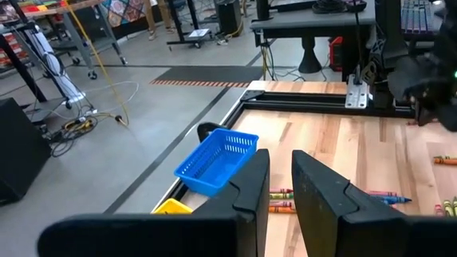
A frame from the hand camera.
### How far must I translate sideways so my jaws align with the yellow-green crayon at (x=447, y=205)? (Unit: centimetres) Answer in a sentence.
Centering the tool tip on the yellow-green crayon at (x=447, y=205) calls for a sideways translation of 29.0 cm to the right.

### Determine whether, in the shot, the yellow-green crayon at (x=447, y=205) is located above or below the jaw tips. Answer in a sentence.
In the shot, the yellow-green crayon at (x=447, y=205) is below the jaw tips.

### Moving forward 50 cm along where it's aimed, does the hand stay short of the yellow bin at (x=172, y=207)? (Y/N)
N

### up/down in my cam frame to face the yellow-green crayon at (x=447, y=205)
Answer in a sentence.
Per the wrist feed, pointing the jaws at the yellow-green crayon at (x=447, y=205) needs a move down.

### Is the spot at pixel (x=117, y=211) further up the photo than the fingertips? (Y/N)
N.

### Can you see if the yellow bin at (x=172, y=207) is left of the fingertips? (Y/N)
Y

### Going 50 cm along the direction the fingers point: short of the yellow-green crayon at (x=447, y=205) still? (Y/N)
N

